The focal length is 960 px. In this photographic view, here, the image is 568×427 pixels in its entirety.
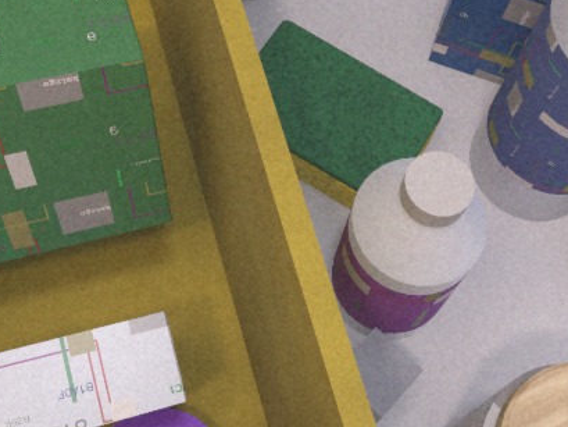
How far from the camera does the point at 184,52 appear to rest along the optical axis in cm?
46.2

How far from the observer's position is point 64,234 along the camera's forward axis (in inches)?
16.57

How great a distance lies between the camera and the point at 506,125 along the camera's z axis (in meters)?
0.495

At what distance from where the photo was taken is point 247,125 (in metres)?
0.322

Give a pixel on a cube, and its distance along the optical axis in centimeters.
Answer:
(383, 372), 47.8 centimeters

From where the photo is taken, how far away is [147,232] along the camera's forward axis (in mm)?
528

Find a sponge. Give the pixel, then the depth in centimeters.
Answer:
(340, 113), 53.0 centimeters

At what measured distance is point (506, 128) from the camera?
1.625ft
